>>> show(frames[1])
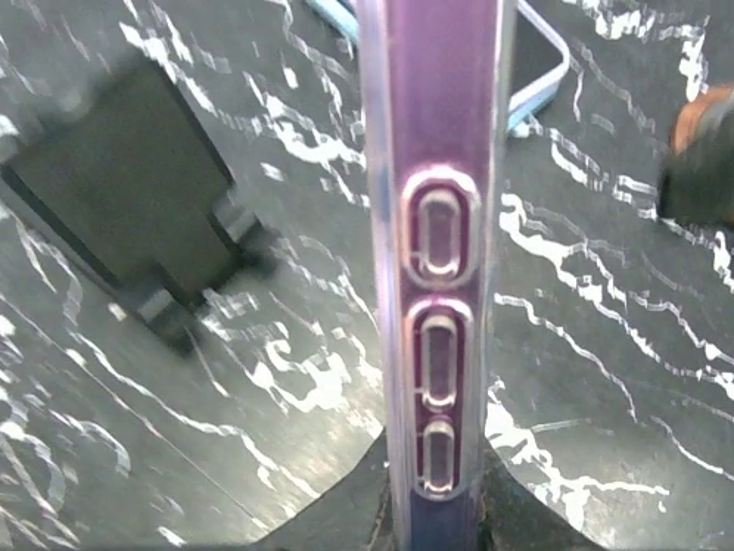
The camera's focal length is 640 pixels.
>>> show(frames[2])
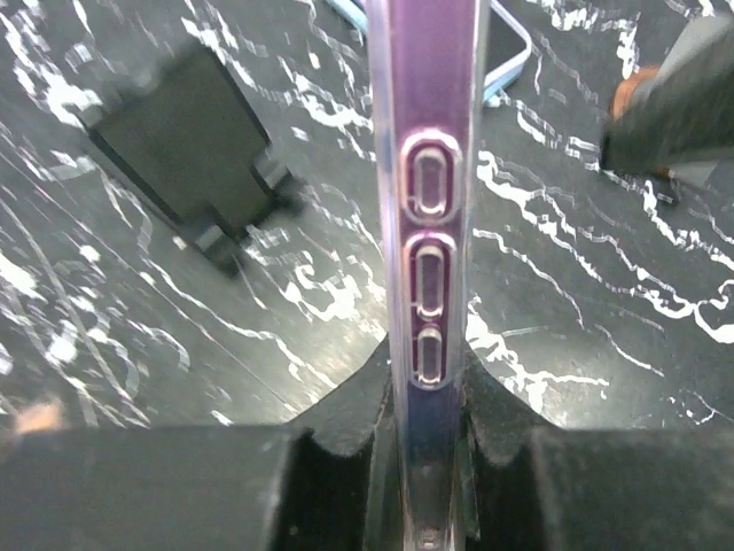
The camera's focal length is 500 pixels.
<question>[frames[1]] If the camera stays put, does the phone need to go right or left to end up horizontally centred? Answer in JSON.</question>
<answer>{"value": "left"}</answer>
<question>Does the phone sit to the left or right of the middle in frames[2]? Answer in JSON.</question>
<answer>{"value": "right"}</answer>
